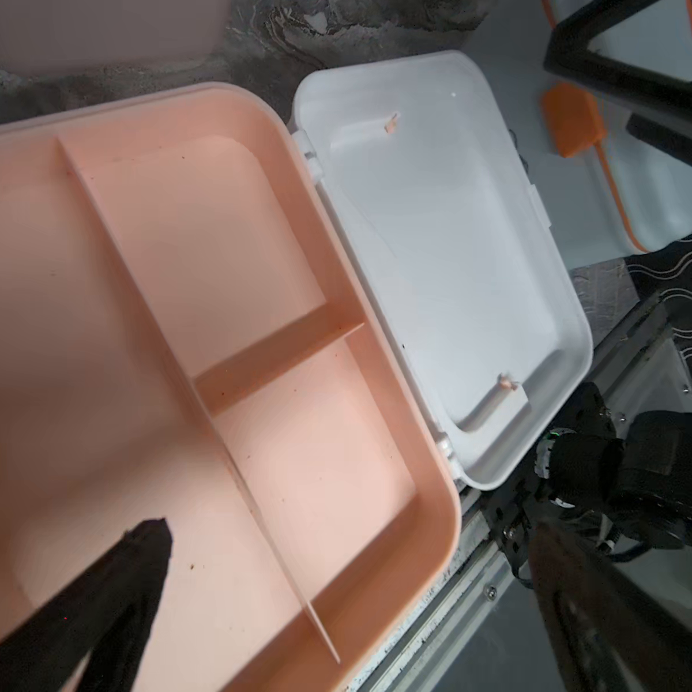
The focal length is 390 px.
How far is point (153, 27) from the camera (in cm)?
23.7
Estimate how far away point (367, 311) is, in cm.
17.3
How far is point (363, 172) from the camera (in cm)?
20.0
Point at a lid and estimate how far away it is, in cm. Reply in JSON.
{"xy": [402, 138], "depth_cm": 21.3}
